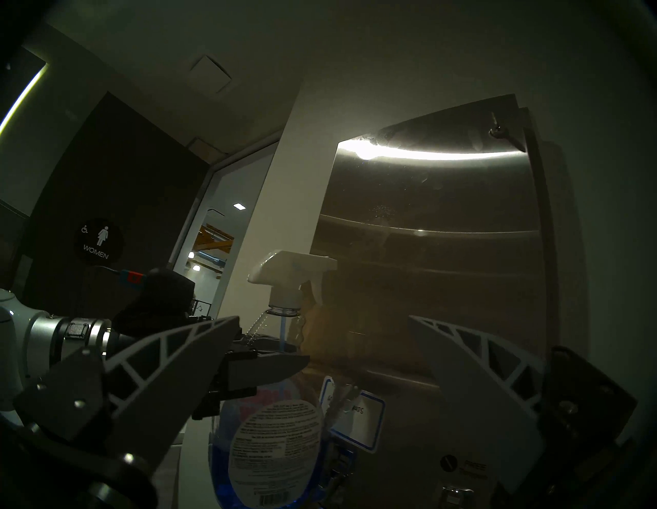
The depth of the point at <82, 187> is 1.22 m.
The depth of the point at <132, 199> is 1.48 m.
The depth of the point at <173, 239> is 1.72 m.
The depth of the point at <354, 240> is 0.36 m.
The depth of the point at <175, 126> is 1.68 m.
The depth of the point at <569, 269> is 0.23 m.
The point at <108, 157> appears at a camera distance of 1.33 m.
